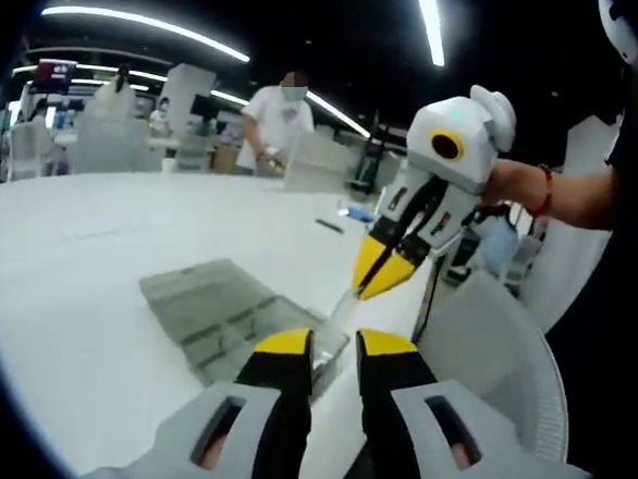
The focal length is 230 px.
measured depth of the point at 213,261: 34.3 centimetres
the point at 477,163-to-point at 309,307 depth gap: 24.6 centimetres
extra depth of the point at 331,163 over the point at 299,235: 82.4 centimetres
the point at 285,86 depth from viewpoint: 140.6 centimetres
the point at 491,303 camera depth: 26.1 centimetres
